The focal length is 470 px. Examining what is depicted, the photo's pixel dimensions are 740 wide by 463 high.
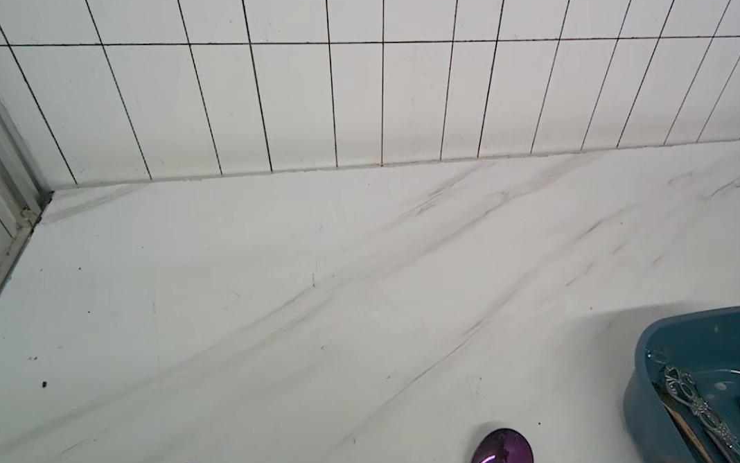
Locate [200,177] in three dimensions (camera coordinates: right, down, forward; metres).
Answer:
(-0.192, -0.060, 0.563)

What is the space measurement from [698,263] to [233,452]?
0.461m

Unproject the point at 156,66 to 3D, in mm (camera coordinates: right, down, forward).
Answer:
(-210, -155, 487)

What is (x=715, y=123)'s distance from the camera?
2.027 feet

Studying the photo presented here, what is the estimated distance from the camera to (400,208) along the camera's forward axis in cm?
50.4

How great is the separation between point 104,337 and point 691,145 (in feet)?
2.356

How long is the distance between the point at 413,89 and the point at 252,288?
27.3cm

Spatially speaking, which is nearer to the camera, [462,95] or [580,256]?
[580,256]

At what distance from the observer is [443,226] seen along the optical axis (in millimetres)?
486

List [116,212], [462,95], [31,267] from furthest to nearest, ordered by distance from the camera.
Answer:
[462,95] → [116,212] → [31,267]

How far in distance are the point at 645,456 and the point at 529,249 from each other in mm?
200

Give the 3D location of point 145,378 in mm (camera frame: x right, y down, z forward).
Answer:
(-164, 102, 371)

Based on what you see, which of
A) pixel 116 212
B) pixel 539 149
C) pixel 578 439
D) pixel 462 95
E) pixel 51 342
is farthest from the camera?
pixel 539 149

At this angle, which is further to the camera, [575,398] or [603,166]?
[603,166]

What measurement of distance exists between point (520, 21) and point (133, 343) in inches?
18.71

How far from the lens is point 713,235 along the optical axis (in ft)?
1.571

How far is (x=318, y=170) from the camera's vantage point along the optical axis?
22.41 inches

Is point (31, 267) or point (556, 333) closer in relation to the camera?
point (556, 333)

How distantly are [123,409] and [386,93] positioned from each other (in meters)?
0.373

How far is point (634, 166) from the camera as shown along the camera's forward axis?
567mm

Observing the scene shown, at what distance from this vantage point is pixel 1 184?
1.671 ft

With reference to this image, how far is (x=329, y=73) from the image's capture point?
508mm

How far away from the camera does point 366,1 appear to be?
467 millimetres
